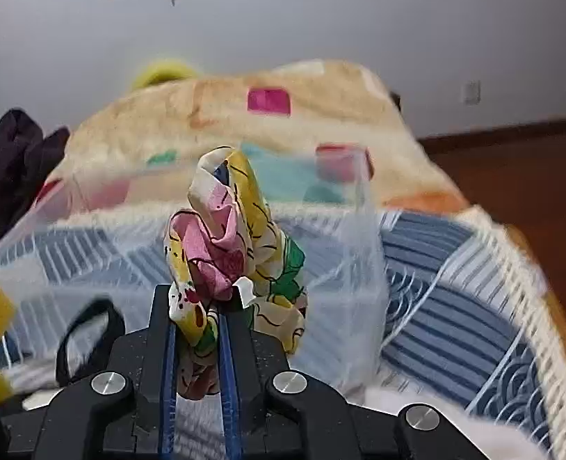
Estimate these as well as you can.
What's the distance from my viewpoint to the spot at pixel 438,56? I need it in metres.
1.586 m.
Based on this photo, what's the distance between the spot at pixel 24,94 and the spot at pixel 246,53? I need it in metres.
0.936 m.
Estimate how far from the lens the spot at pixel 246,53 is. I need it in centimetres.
151.6 cm.
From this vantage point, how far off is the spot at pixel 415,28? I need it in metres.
1.518 m.
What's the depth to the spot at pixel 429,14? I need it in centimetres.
148.8 cm.
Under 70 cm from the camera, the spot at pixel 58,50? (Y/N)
N.
